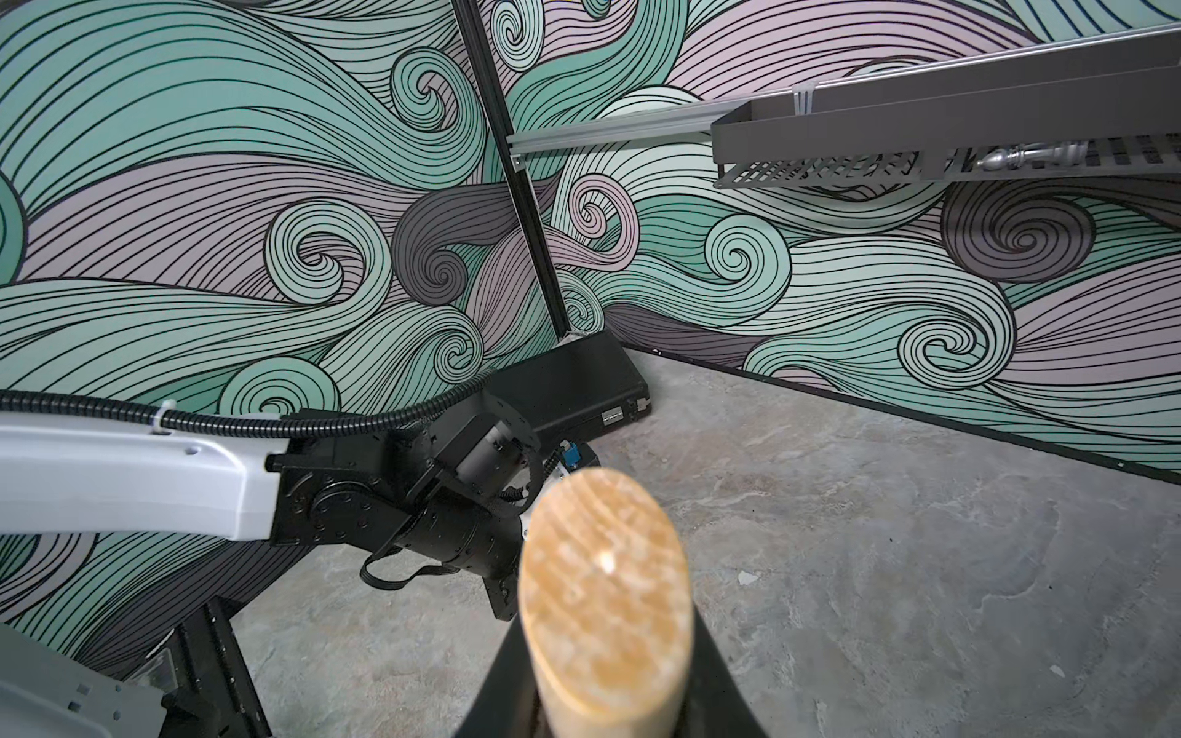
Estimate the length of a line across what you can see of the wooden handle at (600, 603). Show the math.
True size ≈ 2.8 cm
Edge pixels: (519, 603), (691, 603)
Size in the image = 691 - 519 = 172 px
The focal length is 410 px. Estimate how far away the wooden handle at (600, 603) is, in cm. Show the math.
Depth = focal length · true size / size in the image = 410 · 2.8 / 172 = 6.7 cm
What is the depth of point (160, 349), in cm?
51.0
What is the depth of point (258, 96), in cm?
53.3
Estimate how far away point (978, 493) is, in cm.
48.2
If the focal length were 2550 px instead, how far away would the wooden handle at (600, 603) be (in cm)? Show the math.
Depth = focal length · true size / size in the image = 2550 · 2.8 / 172 = 41.5 cm
